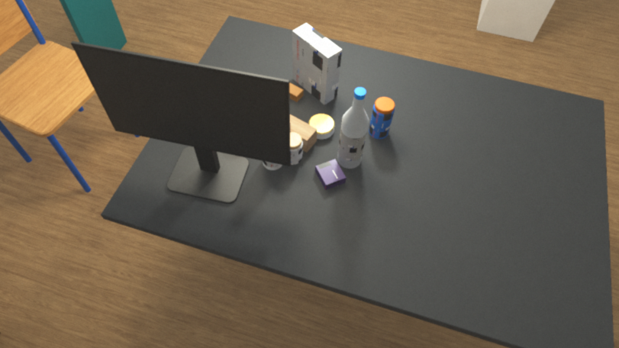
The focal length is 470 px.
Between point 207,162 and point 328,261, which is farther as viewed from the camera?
point 207,162

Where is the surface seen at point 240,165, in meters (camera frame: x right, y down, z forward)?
(-0.212, -0.025, 1.431)

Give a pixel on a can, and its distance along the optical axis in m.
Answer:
(323, 125), 1.496 m

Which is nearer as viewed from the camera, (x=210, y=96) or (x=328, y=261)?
(x=210, y=96)

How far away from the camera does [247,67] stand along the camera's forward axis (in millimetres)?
1684

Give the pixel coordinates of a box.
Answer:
(330,174)

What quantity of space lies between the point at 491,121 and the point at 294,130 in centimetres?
67.0

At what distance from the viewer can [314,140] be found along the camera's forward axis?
4.872 ft

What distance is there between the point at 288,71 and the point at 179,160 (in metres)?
0.521

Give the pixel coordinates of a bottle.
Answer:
(353, 132)

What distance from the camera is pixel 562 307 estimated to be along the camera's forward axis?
1221 mm

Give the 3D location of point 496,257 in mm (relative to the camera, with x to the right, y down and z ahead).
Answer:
(517, 231, 1294)

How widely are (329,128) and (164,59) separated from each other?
1.983 feet

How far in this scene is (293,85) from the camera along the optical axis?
159.8 cm

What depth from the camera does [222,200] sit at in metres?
1.361

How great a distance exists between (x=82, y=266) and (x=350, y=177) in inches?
52.00

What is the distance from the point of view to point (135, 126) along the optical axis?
1.284m

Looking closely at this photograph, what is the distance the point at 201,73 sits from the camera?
41.25 inches

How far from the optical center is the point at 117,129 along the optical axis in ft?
4.320
